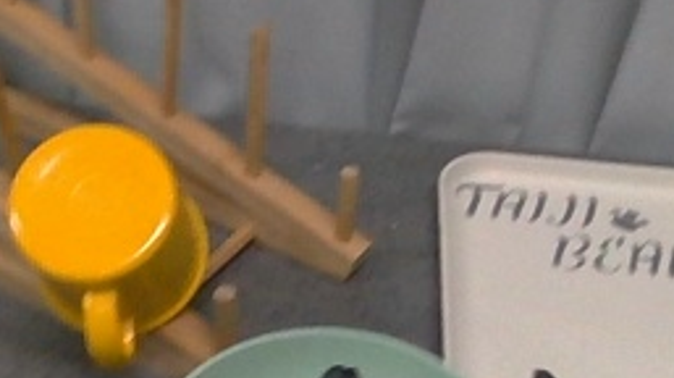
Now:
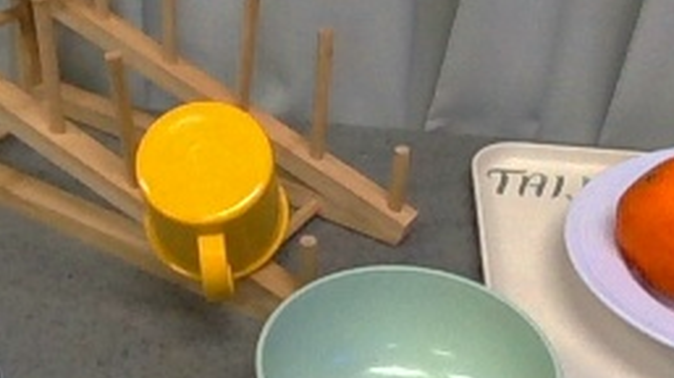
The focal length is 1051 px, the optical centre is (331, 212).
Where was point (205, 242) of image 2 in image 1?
[93, 301]
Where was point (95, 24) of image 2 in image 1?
out of view
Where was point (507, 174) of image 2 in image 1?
[480, 190]
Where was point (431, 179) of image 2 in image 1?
[391, 197]
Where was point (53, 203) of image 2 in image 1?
out of view
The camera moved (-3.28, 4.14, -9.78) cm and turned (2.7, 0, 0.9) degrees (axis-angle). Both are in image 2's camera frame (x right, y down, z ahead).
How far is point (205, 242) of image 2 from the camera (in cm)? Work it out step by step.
Same point in image 1: (93, 301)
Lens distortion: small
With the camera's turn undone = (93, 301) rotated by (-2.7, 0, -0.9) degrees = (94, 355)
Shift in y = 355 - 242 = 113 px
Pixels from centre = 355 - 212 = 143 px
Depth = (focal length × move down - pixels from centre × move ahead) / shift = (1051 × 4.14 - 143 × (-9.78)) / 113 = (4351.14 - (-1398.54)) / 113 = 5749.68 / 113 = 50.9 cm
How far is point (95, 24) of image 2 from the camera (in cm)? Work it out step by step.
Same point in image 1: out of view, so can't triangulate
Depth by eye ≈ 68.7 cm
